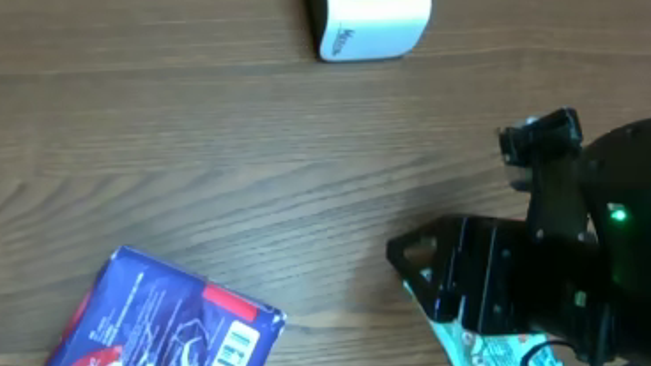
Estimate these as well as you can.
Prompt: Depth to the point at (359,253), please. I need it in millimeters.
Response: 456mm

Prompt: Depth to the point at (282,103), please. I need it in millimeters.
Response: 482mm

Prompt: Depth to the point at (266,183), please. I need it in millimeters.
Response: 455mm

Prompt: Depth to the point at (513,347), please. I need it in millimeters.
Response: 428mm

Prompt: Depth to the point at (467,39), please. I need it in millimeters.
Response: 554mm

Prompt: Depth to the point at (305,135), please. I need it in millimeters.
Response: 478mm

